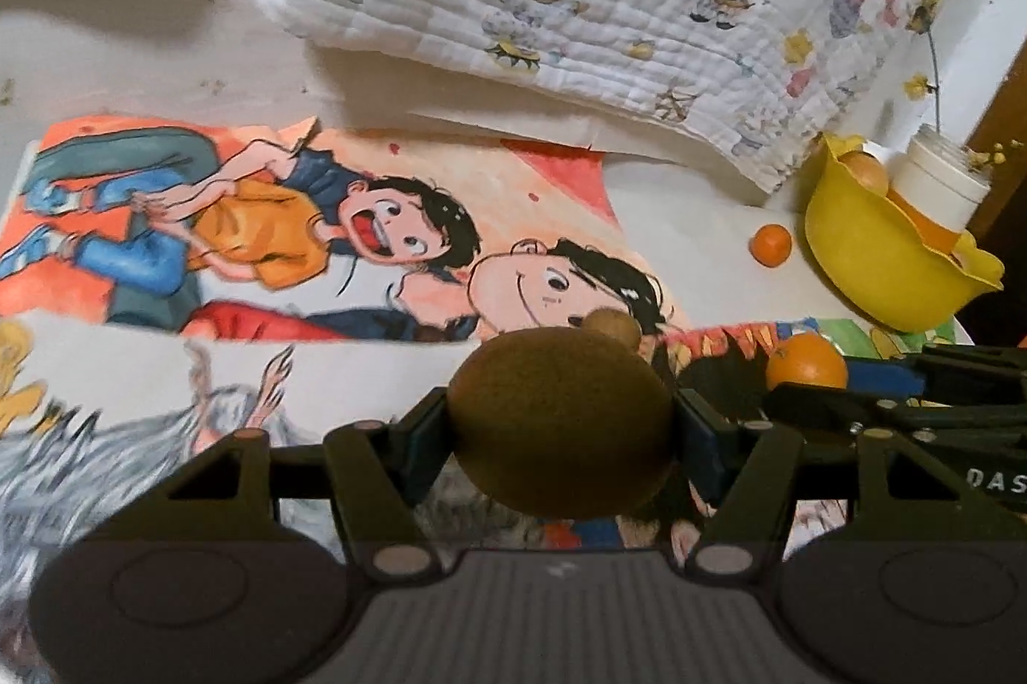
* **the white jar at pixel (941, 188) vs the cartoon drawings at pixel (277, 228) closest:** the cartoon drawings
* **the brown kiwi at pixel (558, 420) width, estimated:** 5.8 cm
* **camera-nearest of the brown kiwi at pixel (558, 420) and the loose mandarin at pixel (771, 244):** the brown kiwi
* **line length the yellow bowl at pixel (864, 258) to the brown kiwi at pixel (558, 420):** 36.6 cm
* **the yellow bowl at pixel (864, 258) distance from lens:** 39.8 cm
